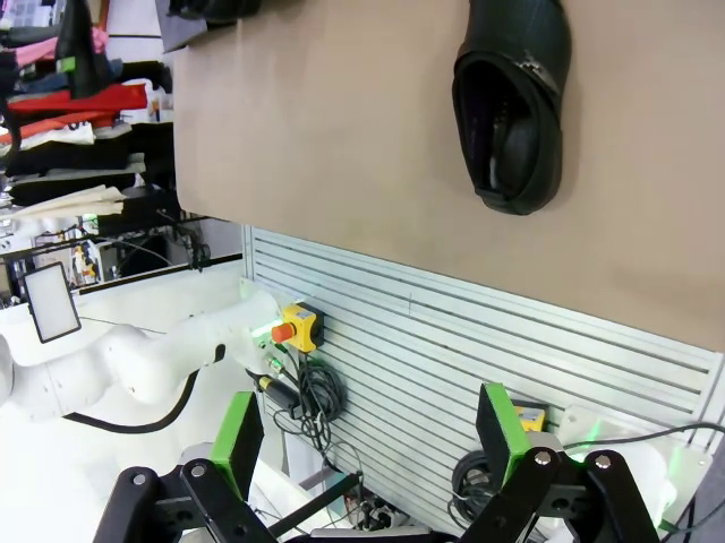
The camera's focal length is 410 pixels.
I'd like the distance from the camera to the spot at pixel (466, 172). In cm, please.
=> 41.1
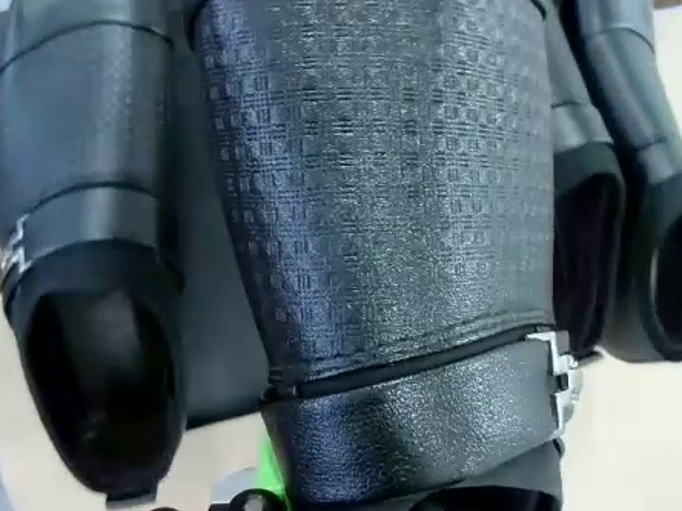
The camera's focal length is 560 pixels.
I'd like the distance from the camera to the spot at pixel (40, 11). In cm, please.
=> 20.0
